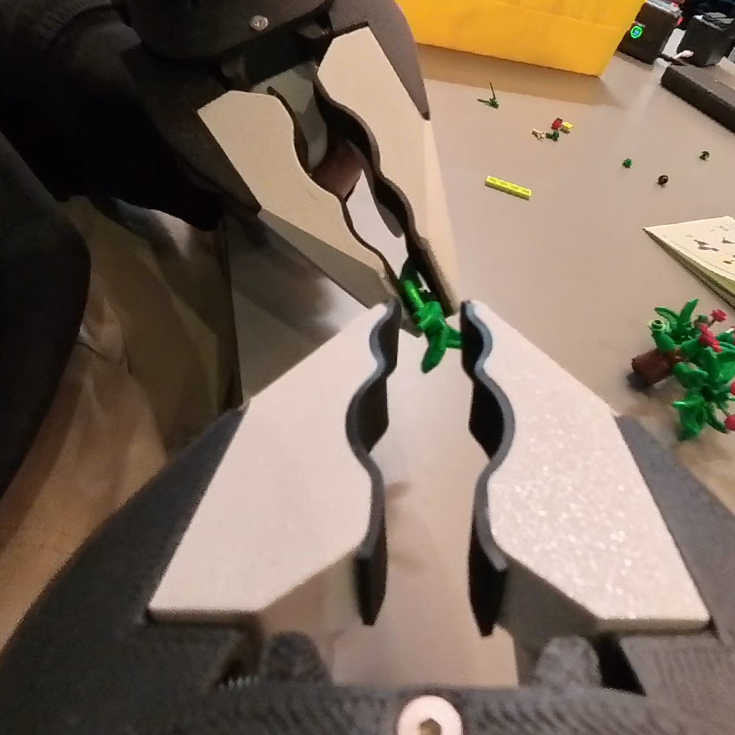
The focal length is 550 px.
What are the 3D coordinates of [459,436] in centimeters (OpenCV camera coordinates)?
(3.9, 2.8, 22.0)

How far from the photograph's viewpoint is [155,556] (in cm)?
7.4

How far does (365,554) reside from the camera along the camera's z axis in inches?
2.82

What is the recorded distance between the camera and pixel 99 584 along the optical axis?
0.235ft

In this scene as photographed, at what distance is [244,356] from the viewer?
230 mm

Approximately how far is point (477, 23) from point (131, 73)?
0.44 metres

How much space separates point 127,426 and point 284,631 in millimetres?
206

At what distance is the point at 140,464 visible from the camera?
0.778 ft

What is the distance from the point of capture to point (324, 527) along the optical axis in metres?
0.08

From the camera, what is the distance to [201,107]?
0.19m

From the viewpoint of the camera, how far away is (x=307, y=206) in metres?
0.18

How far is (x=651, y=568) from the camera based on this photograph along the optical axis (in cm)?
6.5

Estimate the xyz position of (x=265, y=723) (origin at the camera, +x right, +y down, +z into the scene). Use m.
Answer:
(-0.009, 0.032, 0.053)

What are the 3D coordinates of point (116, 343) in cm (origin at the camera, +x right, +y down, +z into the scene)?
(-12.0, -1.3, 28.5)
